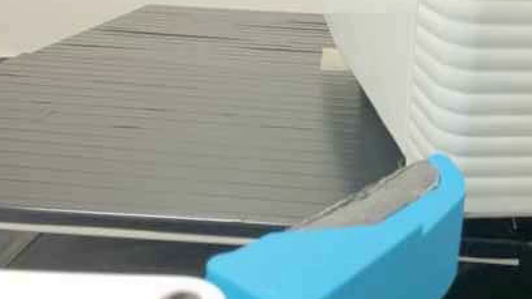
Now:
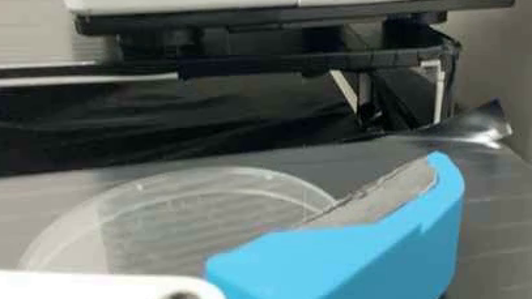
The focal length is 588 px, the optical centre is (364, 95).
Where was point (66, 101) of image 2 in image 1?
hidden
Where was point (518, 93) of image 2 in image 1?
out of view
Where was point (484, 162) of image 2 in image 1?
out of view
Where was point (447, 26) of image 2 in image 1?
out of view
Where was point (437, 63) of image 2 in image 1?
out of view
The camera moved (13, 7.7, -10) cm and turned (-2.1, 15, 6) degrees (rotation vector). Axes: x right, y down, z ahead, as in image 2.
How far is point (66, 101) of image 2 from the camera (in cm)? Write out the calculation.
Same point in image 1: hidden, so can't triangulate
Depth ~ 79.3 cm
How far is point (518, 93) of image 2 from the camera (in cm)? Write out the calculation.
Same point in image 1: out of view, so can't triangulate
Depth ~ 48.9 cm
